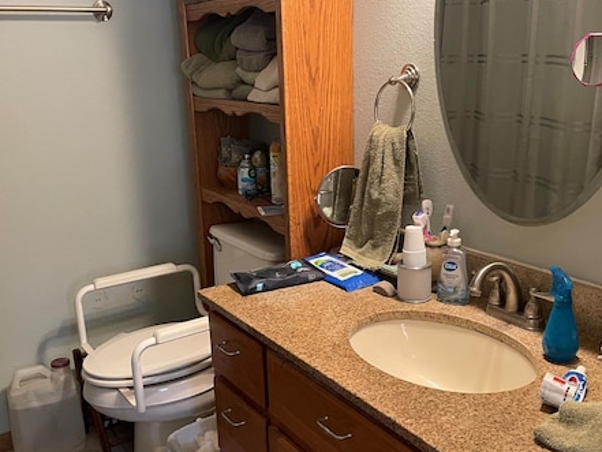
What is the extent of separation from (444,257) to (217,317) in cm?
55

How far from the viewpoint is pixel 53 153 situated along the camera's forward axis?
2.29 meters

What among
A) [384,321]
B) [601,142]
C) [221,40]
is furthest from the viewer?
[221,40]

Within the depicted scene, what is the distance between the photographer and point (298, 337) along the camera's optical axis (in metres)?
1.35

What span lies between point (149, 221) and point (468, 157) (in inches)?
53.8

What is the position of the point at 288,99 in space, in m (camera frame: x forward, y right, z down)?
(1.77, -0.03, -0.33)

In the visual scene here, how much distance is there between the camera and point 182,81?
8.02 ft

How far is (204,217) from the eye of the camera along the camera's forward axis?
241 centimetres

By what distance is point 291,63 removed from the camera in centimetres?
175

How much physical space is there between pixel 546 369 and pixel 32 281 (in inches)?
70.8

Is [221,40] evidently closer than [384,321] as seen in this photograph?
No

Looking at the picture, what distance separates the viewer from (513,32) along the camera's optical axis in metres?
1.39

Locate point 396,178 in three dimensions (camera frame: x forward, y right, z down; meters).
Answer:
(1.64, 0.23, -0.12)

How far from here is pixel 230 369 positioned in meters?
1.61

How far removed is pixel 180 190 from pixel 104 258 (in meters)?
0.37

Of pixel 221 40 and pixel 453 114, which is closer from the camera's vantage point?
pixel 453 114

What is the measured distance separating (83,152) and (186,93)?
0.40 m

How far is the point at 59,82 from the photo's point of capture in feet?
7.40

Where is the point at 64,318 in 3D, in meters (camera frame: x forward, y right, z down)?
(2.45, -0.85, 0.34)

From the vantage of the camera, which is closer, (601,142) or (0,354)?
(601,142)

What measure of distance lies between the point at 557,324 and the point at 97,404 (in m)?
1.41

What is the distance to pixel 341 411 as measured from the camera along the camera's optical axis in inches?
47.1

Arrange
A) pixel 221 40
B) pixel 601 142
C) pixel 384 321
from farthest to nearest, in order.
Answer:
pixel 221 40, pixel 384 321, pixel 601 142
